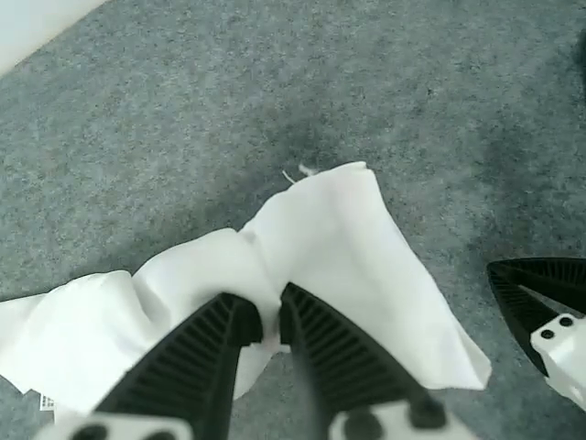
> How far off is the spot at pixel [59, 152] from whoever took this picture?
332 millimeters.
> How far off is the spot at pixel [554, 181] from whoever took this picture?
298 millimeters.
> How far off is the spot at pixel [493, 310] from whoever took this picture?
279 millimeters.
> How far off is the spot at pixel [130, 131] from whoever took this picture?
333 millimeters.
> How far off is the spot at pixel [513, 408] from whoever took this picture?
263 millimeters.
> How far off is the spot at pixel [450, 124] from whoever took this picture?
313 millimeters.
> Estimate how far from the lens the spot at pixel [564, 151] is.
303 millimeters.
